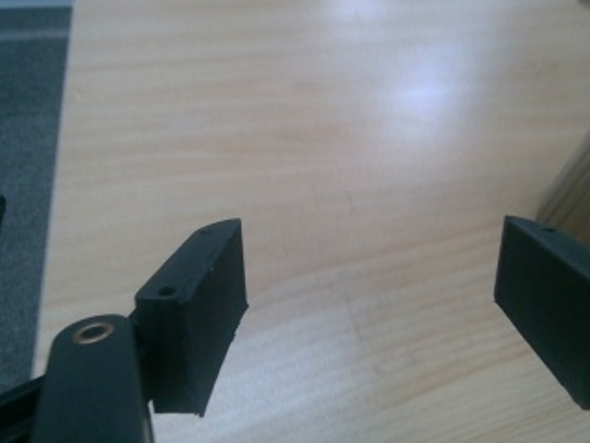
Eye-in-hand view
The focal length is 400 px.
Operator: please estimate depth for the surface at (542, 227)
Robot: roughly 9.0 cm
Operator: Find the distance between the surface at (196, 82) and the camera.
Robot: roughly 30.9 cm
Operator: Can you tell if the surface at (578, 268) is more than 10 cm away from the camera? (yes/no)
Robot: no
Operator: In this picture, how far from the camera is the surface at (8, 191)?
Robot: roughly 100.0 cm
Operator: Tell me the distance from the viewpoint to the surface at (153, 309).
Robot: roughly 7.0 cm
